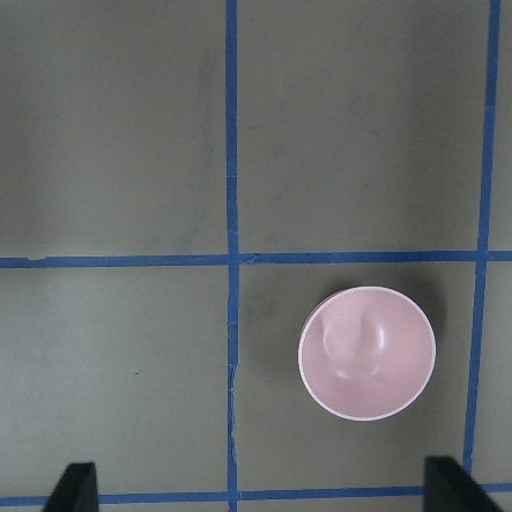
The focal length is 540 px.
Q: Distance from the jaw tips to the bowl located at (368, 341) along the approach axis? Round it.
A: 35 cm
Q: In order to align with the bowl located at (368, 341), should the arm translate left or right?
A: right
